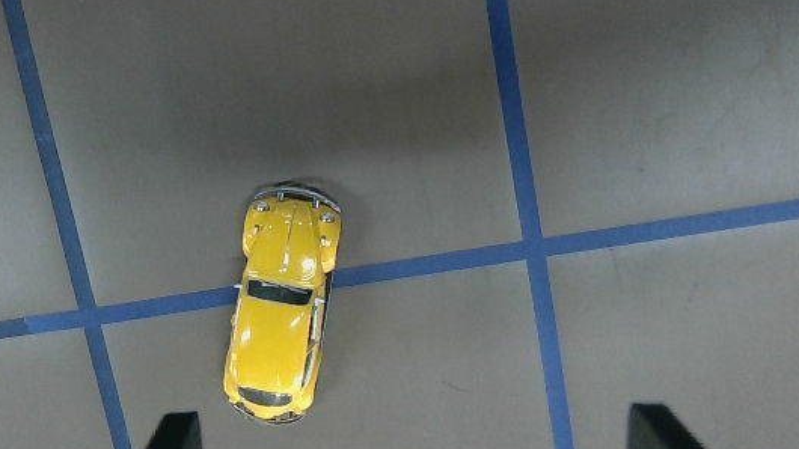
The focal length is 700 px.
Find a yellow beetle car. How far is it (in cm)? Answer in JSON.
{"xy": [293, 222], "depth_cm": 33.9}
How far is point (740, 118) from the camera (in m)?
0.339
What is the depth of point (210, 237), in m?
0.366
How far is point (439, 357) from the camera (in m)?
0.368
